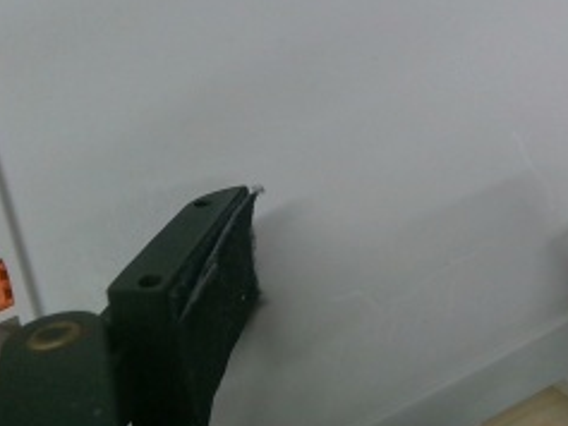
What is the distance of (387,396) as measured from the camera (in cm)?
11.0

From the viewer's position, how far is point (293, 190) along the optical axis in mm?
122

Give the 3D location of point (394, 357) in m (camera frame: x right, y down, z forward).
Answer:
(0.024, 0.031, 0.110)

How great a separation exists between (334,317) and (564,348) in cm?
4.6

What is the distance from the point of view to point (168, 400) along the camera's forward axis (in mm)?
76

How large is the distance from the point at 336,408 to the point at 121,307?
60mm

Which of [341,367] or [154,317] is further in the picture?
[341,367]

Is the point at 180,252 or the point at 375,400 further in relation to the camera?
the point at 375,400

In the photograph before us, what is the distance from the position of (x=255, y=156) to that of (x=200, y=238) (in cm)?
4.7

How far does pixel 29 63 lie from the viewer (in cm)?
14.8

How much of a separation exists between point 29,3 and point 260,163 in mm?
85

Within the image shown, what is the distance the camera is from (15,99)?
0.144 meters

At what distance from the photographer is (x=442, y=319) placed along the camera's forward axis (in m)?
0.107

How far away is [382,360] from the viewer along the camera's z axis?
0.363ft

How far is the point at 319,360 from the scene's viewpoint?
0.379 feet

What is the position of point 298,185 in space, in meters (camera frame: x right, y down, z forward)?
(0.004, -0.007, 0.123)

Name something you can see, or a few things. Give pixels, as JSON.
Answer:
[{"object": "flat lid", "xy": [401, 46]}]
